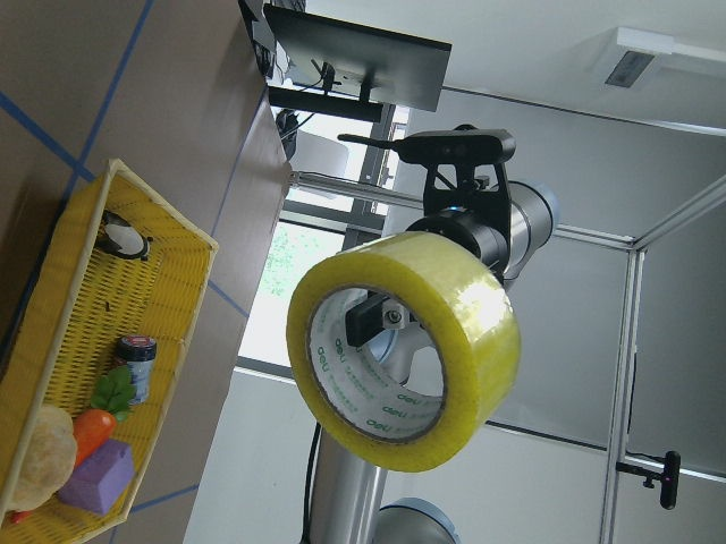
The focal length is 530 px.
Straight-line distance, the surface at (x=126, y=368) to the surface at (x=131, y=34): 388mm.
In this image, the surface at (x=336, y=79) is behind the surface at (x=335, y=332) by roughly 867mm.
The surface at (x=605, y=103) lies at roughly 2861mm from the camera.
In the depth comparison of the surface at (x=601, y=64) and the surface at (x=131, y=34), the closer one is the surface at (x=131, y=34).
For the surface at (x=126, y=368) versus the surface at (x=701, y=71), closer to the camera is the surface at (x=126, y=368).
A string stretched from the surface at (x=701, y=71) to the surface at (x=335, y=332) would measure 2837mm.
